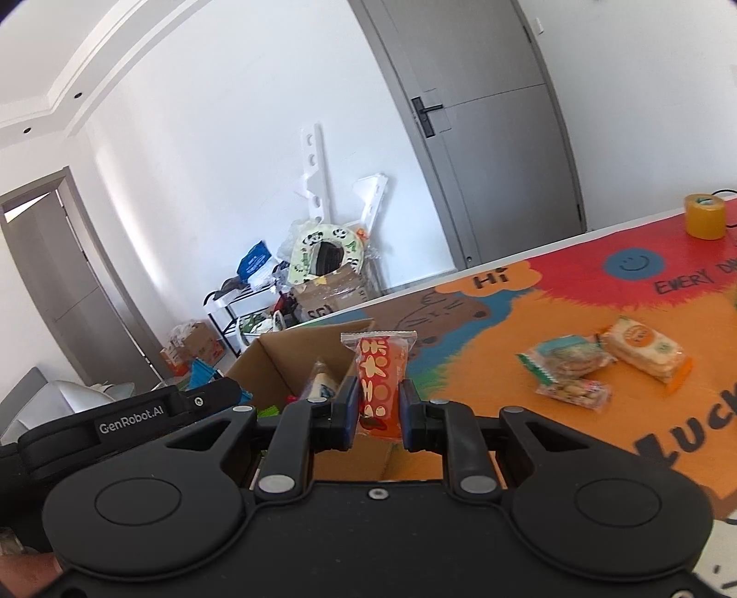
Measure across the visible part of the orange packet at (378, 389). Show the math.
True size: about 4.2 cm
Edge pixels: (378, 331), (378, 437)
Size in pixels = 437 - 331 = 106 px
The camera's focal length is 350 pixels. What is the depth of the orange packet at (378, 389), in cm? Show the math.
Distance from the camera = focal length * true size / size in pixels = 350 * 4.2 / 106 = 13.9 cm
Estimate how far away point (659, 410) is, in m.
0.197
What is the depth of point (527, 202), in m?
1.730
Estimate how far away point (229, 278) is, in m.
2.180
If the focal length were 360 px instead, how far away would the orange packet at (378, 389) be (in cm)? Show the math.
Distance from the camera = focal length * true size / size in pixels = 360 * 4.2 / 106 = 14.3 cm
